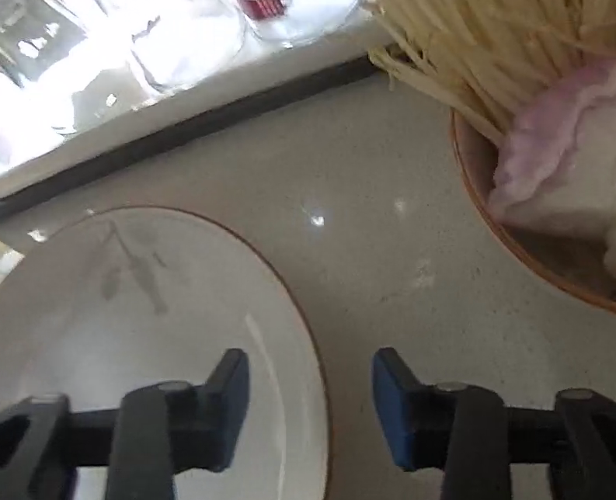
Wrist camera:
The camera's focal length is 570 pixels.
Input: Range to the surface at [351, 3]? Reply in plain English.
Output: The surface at [351, 3] sits 24.5 cm from the camera.
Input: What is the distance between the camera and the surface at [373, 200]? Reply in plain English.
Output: The surface at [373, 200] lies at roughly 22.8 cm from the camera.
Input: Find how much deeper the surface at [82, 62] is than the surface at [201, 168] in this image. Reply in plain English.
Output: Behind the surface at [201, 168], at a greater camera distance, sits the surface at [82, 62], by 4.1 cm.
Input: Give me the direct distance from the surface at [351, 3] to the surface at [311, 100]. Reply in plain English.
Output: The straight-line distance between the surface at [351, 3] and the surface at [311, 100] is 4.9 cm.
